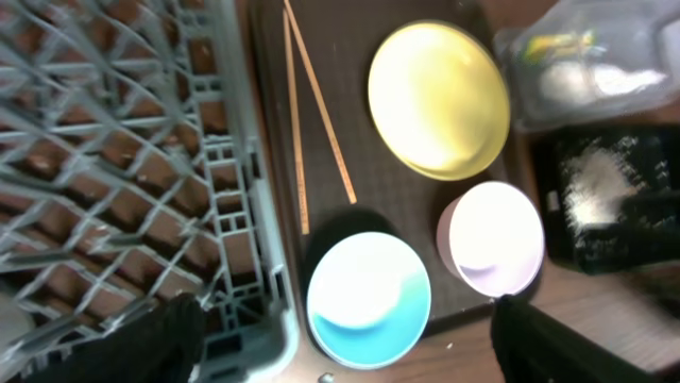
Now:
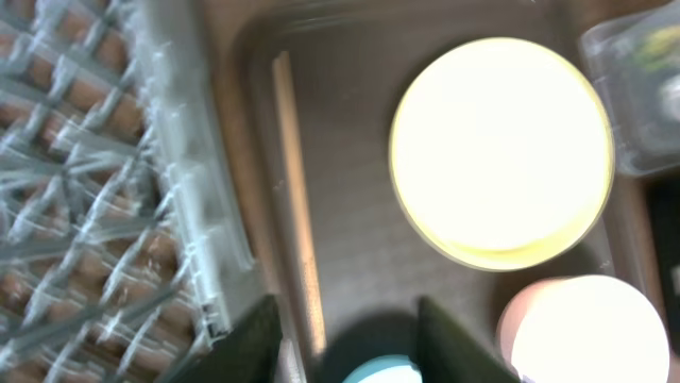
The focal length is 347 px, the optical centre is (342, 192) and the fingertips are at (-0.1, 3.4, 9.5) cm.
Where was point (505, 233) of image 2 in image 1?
[441, 158]
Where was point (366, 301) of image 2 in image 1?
[342, 201]
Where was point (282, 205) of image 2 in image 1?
[282, 120]
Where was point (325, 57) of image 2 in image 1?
[320, 18]
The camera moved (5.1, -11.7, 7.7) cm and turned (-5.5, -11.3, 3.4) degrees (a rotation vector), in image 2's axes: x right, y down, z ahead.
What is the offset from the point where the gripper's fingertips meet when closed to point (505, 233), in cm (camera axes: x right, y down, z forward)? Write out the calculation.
In image 1: (441, 158)
Lens distortion: small
Corrected for the turn = (441, 158) rotated by (5.5, 11.3, -3.4) degrees = (519, 111)
Disparity in y = 111 − 233 = -122 px
Pixels from centre = 111 − 192 = -81 px
Depth = (focal length × move down − pixels from centre × move ahead) / disparity = (347 × (-11.7) − (-81) × 7.7) / (-122) = (-4059.9 − (-623.7)) / (-122) = -3436.2 / (-122) = 28.2 cm
Right of the camera = (x − centre x) × depth / focal length = (505 − 342) × 28.2 / 347 = 13.2 cm
Down from the camera = (y − centre y) × depth / focal length = (233 − 192) × 28.2 / 347 = 3.3 cm
Offset = (right, down, depth) − fingertips = (13.2, 3.3, 28.2) − (-0.1, 3.4, 9.5) = (13.3, -0.1, 18.7) cm
Between the fingers? no
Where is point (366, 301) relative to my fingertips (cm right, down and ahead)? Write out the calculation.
In image 1: (342, 201)
Lens distortion: small
Corrected for the turn = (342, 201) rotated by (5.5, 11.3, -3.4) degrees = (411, 165)
Disparity in y = 165 − 301 = -136 px
Pixels from centre = 165 − 192 = -27 px
Depth = (focal length × move down − pixels from centre × move ahead) / disparity = (347 × (-11.7) − (-27) × 7.7) / (-136) = (-4059.9 − (-207.9)) / (-136) = -3852 / (-136) = 28.3 cm
Right of the camera = (x − centre x) × depth / focal length = (366 − 342) × 28.3 / 347 = 2.0 cm
Down from the camera = (y − centre y) × depth / focal length = (301 − 192) × 28.3 / 347 = 8.9 cm
Offset = (right, down, depth) − fingertips = (2.0, 8.9, 28.3) − (-0.1, 3.4, 9.5) = (2.1, 5.5, 18.8) cm
Between the fingers? no
